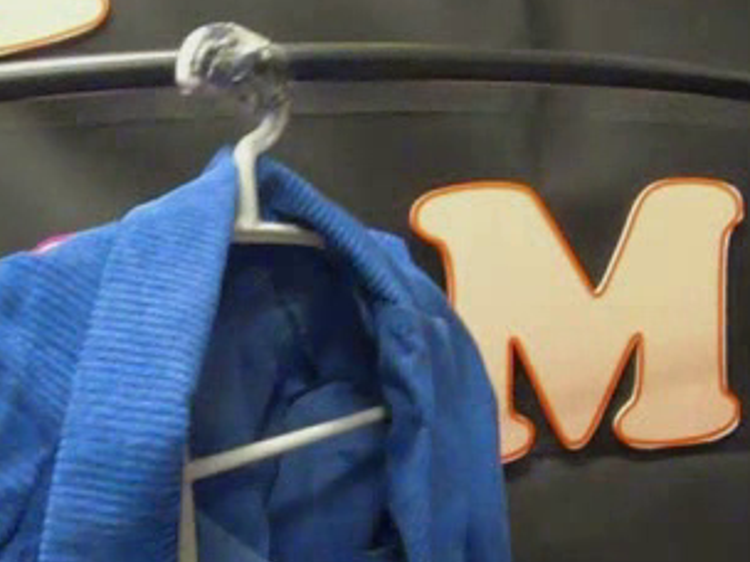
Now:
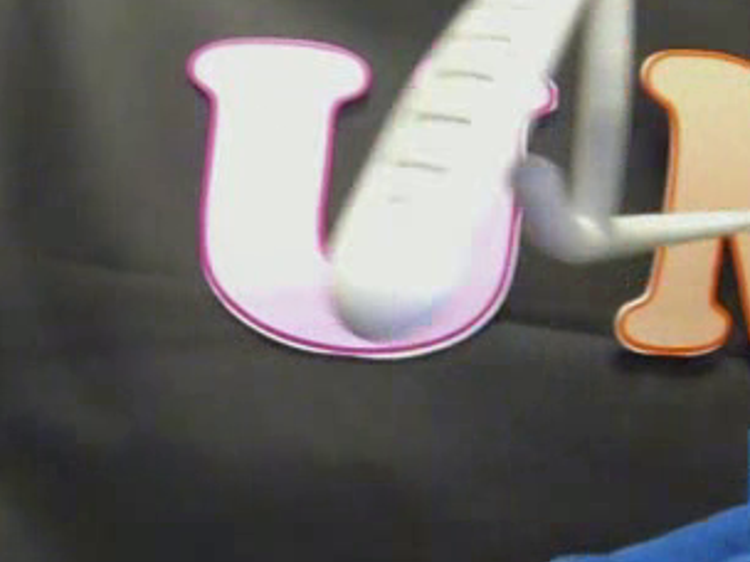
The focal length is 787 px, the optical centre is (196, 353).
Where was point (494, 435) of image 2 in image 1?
hidden
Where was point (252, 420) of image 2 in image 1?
hidden
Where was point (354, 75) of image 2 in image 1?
hidden
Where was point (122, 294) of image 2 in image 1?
out of view
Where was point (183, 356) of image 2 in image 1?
hidden
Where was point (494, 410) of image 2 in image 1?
hidden
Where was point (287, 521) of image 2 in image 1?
out of view
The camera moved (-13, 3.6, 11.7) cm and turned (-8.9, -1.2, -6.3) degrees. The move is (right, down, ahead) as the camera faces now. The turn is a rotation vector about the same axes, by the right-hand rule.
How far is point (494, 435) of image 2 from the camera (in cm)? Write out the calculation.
In image 1: hidden, so can't triangulate
Depth by eye ≈ 62.4 cm
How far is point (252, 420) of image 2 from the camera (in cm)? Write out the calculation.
In image 1: hidden, so can't triangulate
Depth by eye ≈ 65.7 cm
